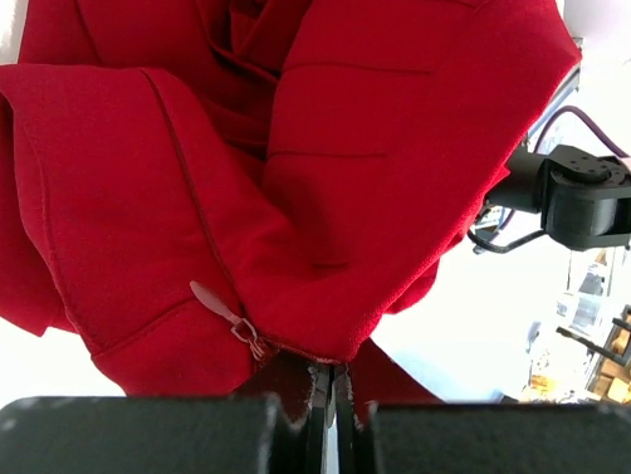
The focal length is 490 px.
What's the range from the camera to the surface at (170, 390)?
Roughly 5.7 in.
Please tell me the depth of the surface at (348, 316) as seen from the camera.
Roughly 4.5 in.
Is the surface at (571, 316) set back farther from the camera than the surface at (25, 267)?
Yes.
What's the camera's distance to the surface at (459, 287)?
Roughly 23.0 in.
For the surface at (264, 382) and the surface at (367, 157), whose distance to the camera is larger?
The surface at (367, 157).
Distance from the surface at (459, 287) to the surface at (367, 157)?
Roughly 17.4 in.
